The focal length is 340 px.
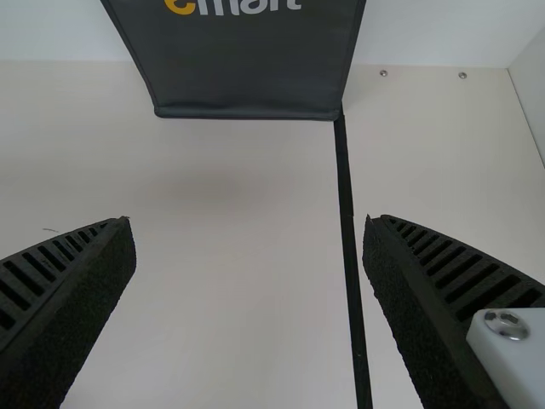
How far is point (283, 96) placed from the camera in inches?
19.71

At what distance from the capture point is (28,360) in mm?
63

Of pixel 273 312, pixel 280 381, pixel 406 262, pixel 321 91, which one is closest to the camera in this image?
pixel 406 262

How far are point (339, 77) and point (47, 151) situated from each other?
17.71 inches

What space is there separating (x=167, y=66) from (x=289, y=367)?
413 mm

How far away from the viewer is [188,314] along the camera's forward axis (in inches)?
16.06

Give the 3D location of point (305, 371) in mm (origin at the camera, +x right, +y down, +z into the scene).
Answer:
(37, 193, 383)

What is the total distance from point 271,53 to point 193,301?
0.328m

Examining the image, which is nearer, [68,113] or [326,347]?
[326,347]

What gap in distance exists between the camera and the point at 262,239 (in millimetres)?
450

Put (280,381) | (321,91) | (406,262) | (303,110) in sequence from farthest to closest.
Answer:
(303,110) > (321,91) > (280,381) > (406,262)

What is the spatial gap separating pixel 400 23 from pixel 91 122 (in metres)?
0.512

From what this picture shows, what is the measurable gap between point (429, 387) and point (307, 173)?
0.433 metres

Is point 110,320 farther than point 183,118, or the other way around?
point 183,118

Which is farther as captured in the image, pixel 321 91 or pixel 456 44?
pixel 456 44

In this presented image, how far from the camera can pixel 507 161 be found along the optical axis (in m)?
0.507

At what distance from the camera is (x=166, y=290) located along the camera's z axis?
1.376ft

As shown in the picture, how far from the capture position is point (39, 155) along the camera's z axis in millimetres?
502

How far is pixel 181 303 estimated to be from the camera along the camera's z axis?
0.413 metres

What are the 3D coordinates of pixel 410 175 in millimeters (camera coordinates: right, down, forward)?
(203, -42, 494)

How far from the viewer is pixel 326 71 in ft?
1.497

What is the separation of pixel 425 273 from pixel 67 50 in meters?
0.682

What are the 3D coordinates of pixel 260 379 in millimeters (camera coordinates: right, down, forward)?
(-15, 200, 379)
